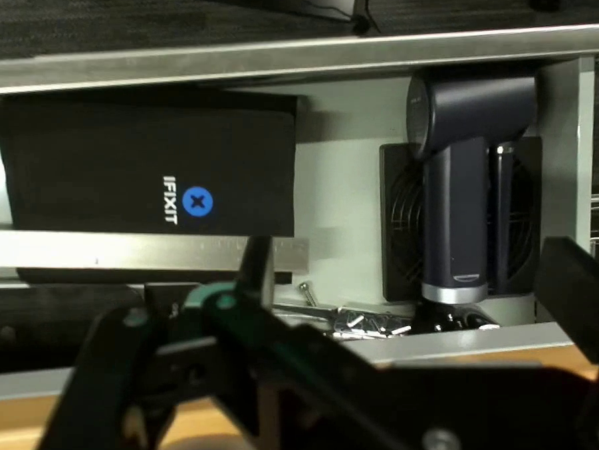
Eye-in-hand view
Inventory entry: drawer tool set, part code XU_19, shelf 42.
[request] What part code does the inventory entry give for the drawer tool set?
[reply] The part code is XU_19.
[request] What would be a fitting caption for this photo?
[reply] A robot gripper reaches over an open drawer of tools and gadgets.
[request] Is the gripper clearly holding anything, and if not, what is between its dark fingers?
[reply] It isn't clearly holding anything; there is just the open drawer and its contents below the fingers.
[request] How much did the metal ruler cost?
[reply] The photo can't tell us what the ruler cost.
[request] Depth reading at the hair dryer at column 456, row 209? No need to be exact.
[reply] That's 34 centimetres.
